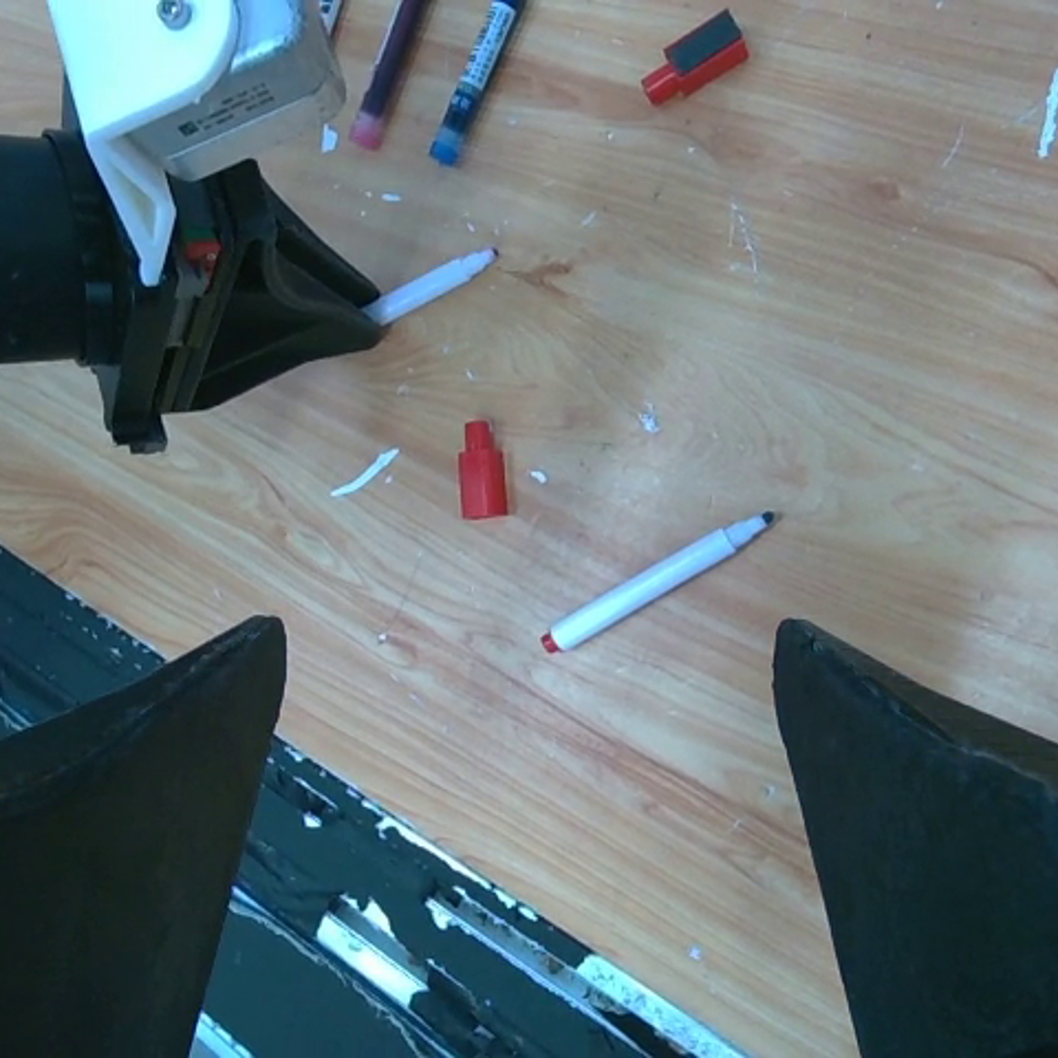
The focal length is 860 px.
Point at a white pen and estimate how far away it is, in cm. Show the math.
Pixel: (719, 545)
Edge pixels: (546, 646), (772, 513)
Size in pixels = sqrt((772 - 546)**2 + (646 - 513)**2) = 262 px
Real size ~ 8.5 cm
Depth = focal length * real size / size in pixels = 860 * 8.5 / 262 = 27.9 cm
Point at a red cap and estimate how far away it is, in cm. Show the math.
Pixel: (479, 463)
Edge pixels: (478, 421), (485, 516)
Size in pixels = sqrt((485 - 478)**2 + (516 - 421)**2) = 95 px
Real size ~ 3.4 cm
Depth = focal length * real size / size in pixels = 860 * 3.4 / 95 = 30.8 cm
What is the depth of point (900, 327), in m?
0.256
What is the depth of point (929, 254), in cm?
25.3
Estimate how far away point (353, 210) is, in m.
0.334
